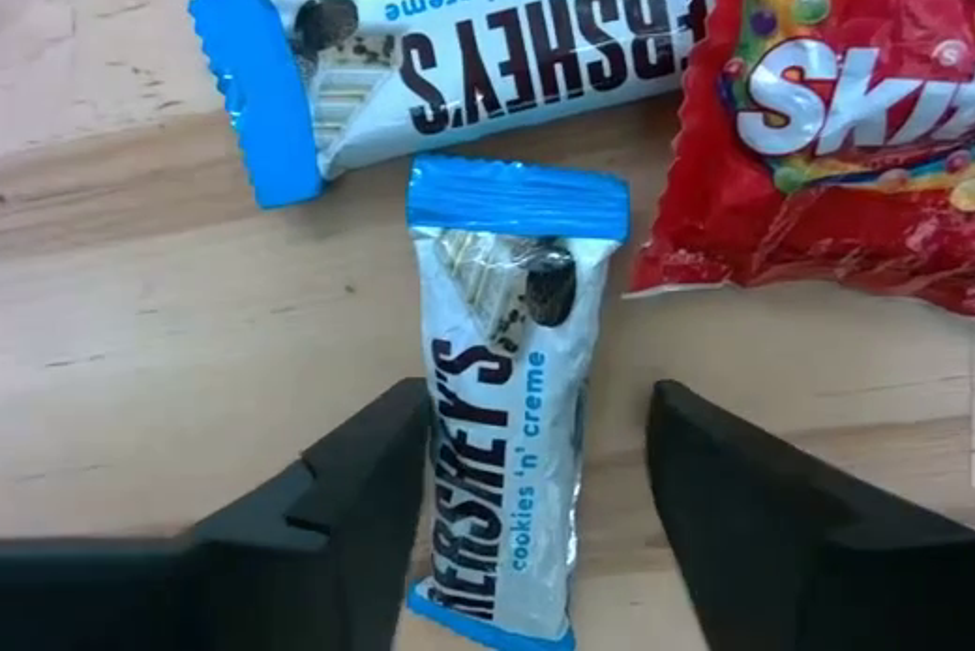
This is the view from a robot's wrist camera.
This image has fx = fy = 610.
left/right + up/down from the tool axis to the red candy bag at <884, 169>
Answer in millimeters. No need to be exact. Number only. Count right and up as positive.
+42, +45

